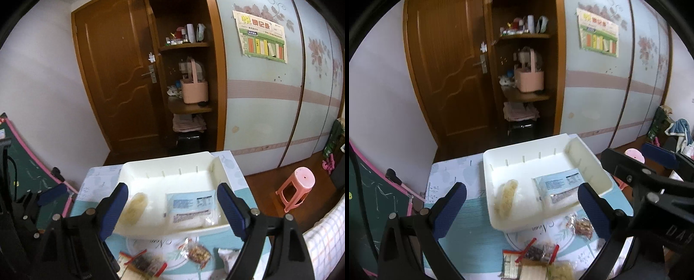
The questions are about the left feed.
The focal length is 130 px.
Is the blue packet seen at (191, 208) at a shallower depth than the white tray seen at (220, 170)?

yes

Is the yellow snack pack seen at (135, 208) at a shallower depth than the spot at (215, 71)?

yes

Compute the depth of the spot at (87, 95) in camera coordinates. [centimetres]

123.6 centimetres

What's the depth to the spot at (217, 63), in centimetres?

57.9 centimetres

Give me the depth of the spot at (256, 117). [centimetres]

78.3 centimetres

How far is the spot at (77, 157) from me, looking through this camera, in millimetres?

1047 millimetres

